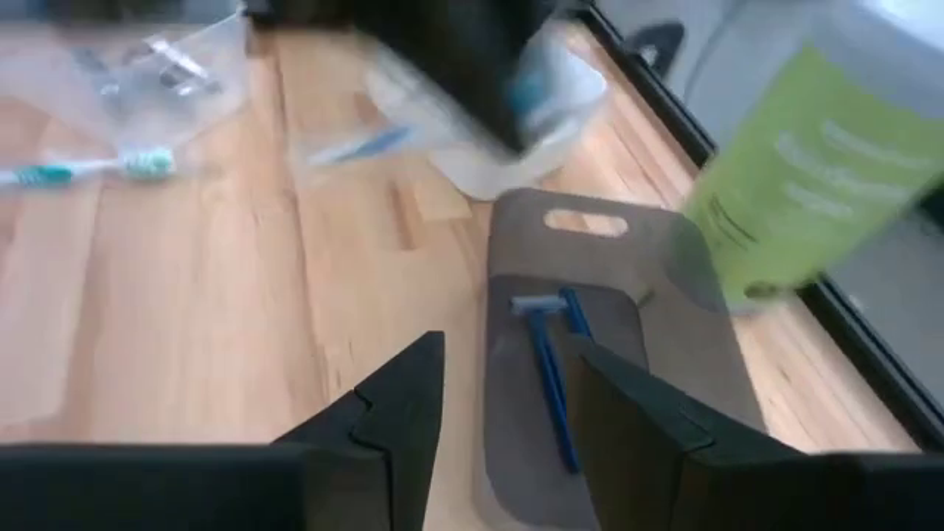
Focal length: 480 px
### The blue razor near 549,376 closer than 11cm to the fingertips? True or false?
false

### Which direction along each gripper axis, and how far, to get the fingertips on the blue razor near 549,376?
right 4.3cm / down 12.2cm / forward 17.4cm

